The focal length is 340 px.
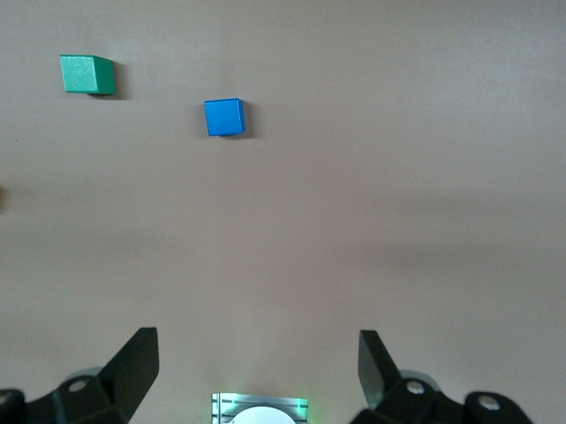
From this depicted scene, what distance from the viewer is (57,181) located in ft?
1.874

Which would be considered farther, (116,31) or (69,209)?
(69,209)

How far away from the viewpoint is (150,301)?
633 millimetres

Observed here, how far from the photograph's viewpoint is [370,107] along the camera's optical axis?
1.732 ft

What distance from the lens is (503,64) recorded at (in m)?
0.506

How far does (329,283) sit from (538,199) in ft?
1.234

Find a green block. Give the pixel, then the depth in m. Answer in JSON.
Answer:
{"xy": [87, 74], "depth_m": 0.473}

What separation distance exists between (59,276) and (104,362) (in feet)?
0.648

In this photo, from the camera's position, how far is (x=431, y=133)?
537mm

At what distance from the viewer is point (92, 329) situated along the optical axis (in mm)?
653

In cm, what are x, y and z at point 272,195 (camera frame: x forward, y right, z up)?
(57.1, -2.1, 3.0)

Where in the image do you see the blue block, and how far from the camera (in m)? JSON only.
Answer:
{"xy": [225, 117], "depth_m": 0.485}

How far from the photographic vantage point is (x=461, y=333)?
63.9 centimetres

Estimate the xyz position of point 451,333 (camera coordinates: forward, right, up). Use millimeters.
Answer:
(639, 313, -226)

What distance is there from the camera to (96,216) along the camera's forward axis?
588 mm

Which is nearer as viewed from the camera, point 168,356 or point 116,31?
point 116,31

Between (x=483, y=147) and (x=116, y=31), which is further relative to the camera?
(x=483, y=147)

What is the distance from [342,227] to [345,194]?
0.188ft

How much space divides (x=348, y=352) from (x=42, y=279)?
0.589 m
